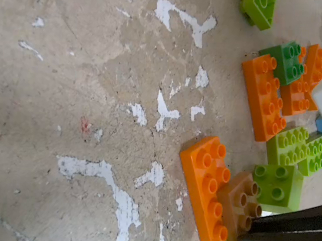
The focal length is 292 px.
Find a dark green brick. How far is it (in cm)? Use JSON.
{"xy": [289, 64], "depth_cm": 25.1}
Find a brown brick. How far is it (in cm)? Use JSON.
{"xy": [242, 201], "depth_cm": 19.7}
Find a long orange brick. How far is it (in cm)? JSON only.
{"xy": [205, 187], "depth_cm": 18.4}
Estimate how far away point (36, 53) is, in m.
0.125
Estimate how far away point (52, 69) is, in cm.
13.0
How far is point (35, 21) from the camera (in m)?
0.125
